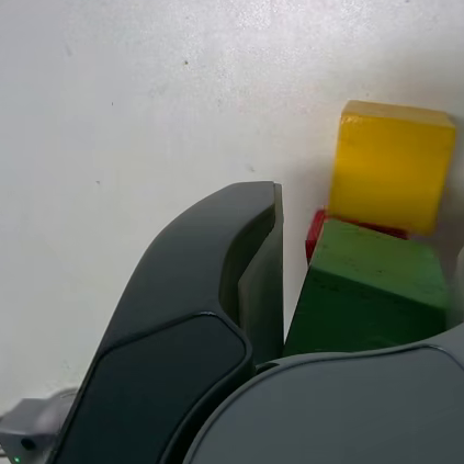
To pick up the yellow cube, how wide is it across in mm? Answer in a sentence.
A grasp on the yellow cube requires a jaw opening of about 38 millimetres.

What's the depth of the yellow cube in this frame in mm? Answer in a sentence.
Along the camera's viewing axis, the yellow cube is 146 millimetres out.

